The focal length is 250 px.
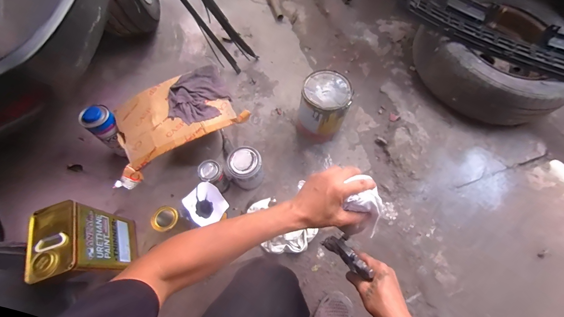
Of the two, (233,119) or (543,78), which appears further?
(543,78)

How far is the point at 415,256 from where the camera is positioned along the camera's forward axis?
78.8 centimetres

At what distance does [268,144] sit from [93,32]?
1.926 ft

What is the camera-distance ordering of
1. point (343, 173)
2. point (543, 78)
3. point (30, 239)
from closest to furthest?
point (343, 173)
point (30, 239)
point (543, 78)

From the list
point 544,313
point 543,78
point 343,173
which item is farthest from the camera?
point 543,78

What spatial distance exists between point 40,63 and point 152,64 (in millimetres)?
597

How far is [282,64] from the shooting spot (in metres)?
1.089

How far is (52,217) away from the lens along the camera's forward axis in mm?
597

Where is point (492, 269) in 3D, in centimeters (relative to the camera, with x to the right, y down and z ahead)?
(64.5, 34.1, 77.6)

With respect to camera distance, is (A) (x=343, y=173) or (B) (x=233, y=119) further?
(B) (x=233, y=119)

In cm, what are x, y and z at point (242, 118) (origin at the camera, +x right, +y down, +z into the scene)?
(-11.9, -12.2, 77.3)

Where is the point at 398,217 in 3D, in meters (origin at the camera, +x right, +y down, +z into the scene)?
(0.382, 0.193, 0.829)

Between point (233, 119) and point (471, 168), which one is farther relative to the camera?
point (471, 168)

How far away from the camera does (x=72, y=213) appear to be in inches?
23.51

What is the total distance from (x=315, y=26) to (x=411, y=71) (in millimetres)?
469

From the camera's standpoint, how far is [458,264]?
77.7 centimetres

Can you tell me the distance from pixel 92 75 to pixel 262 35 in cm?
70.9

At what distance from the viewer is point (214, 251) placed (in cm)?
40.1

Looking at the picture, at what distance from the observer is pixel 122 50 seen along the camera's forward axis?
3.519ft

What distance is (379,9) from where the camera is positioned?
47.94 inches

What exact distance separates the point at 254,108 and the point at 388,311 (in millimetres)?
791

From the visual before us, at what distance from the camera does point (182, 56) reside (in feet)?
3.532

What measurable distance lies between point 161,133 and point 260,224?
0.459m
